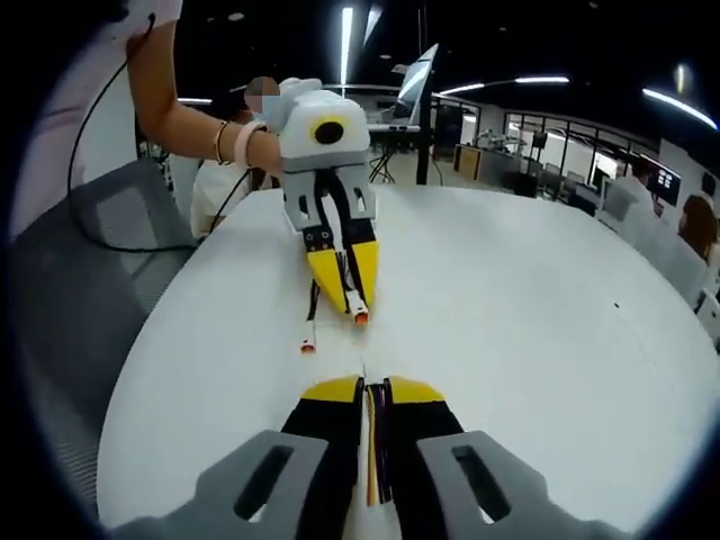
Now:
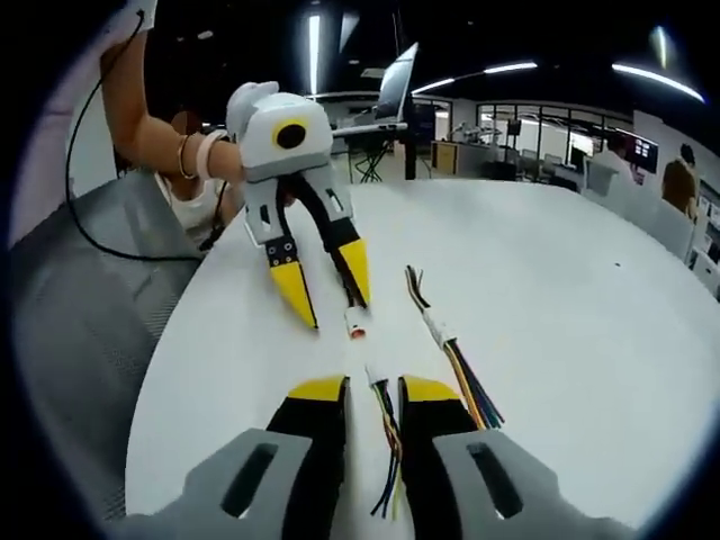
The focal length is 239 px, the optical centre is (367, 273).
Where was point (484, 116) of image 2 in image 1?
[511, 125]
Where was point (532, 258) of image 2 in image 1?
[519, 287]
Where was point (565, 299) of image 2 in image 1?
[541, 341]
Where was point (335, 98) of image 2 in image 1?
[365, 90]
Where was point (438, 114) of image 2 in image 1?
[466, 117]
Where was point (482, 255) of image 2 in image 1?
[462, 279]
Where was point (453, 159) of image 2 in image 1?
[476, 164]
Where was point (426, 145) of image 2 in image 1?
[449, 148]
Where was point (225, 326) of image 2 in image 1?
[201, 319]
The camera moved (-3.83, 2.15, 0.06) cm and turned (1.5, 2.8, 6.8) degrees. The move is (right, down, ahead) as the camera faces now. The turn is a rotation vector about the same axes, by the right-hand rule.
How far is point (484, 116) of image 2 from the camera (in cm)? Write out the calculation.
In image 1: (511, 125)
Lens distortion: too large to triangulate
Estimated depth ≈ 447.5 cm
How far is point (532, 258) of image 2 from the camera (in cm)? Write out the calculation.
In image 1: (519, 287)
Lens distortion: too large to triangulate
Estimated depth ≈ 24.0 cm
